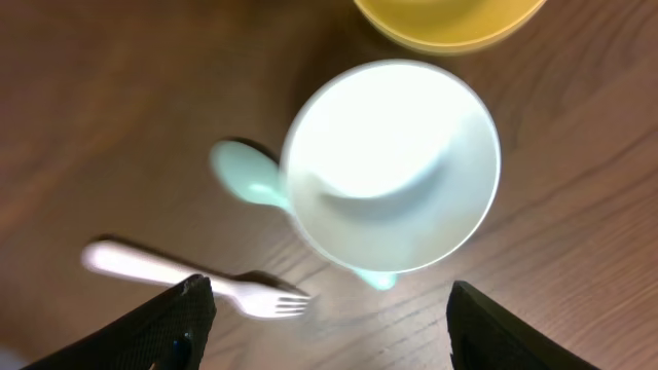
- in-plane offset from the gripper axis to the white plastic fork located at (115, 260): Left: 14.7 cm, then down: 7.4 cm.
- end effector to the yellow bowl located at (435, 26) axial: 14.4 cm.
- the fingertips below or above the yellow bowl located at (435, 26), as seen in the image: Below.
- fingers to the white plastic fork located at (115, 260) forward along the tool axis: 11.5 cm.
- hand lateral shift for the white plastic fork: Left: 14.7 cm.
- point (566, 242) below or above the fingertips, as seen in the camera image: Above.
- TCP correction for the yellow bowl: Right: 6.3 cm, then up: 7.4 cm.
